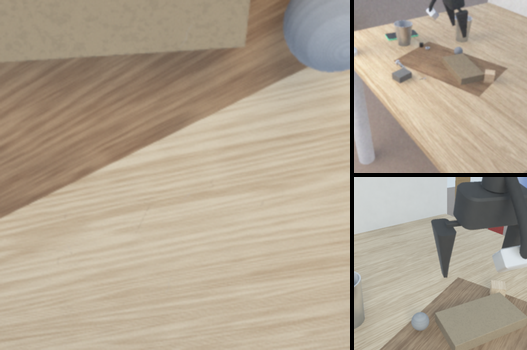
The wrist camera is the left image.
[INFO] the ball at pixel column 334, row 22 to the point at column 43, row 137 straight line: 15.6 cm
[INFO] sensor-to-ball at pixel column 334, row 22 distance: 23.8 cm
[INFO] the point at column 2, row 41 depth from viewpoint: 23.7 cm
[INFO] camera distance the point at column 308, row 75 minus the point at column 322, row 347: -22.1 cm
